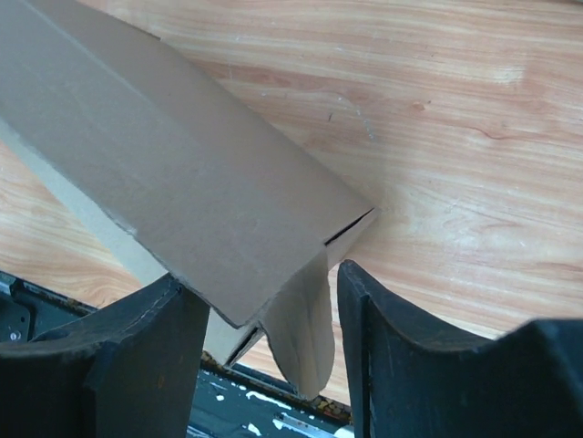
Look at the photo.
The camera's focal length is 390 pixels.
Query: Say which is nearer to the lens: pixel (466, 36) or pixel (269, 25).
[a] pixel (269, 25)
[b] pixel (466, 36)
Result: [b]
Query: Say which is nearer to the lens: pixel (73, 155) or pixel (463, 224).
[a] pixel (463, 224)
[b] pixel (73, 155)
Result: [b]
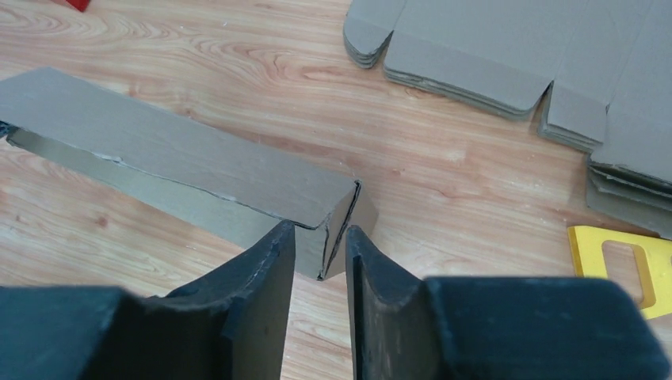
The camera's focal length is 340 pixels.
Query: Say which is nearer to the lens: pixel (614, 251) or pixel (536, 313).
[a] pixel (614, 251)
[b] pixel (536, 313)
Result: [b]
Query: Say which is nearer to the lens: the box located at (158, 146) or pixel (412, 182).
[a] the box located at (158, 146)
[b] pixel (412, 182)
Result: [a]
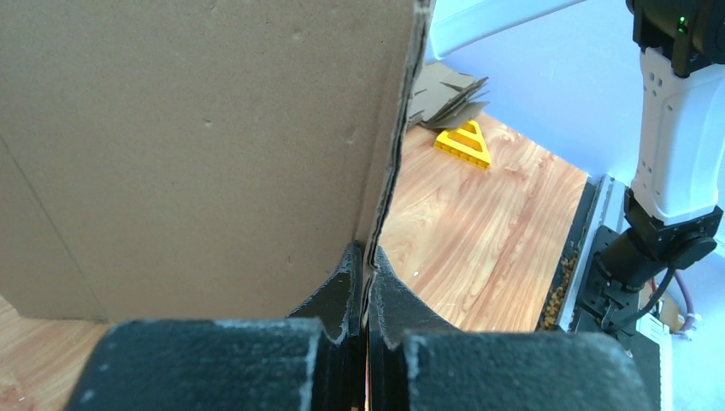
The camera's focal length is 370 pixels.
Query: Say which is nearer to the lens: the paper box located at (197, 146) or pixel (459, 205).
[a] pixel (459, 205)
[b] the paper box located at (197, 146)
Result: [b]
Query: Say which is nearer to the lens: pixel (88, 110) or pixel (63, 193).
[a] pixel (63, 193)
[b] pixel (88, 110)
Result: [b]
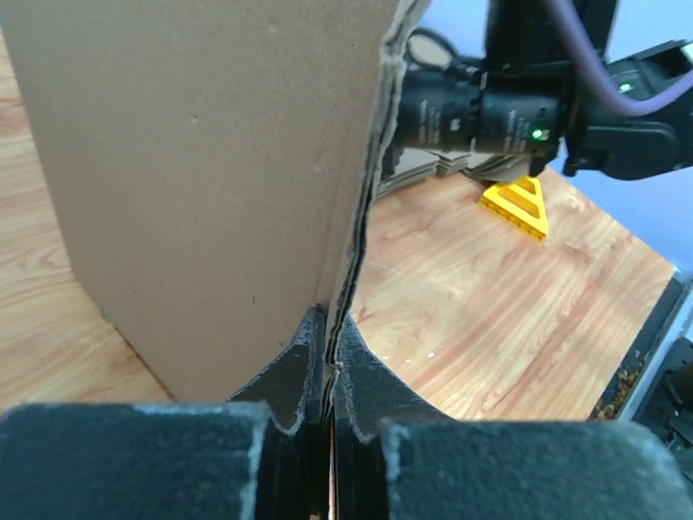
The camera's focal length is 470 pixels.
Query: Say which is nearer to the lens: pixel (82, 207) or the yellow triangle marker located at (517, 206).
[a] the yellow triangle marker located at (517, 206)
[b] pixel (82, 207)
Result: [b]
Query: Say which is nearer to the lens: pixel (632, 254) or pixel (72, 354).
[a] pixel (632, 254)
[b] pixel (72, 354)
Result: [b]
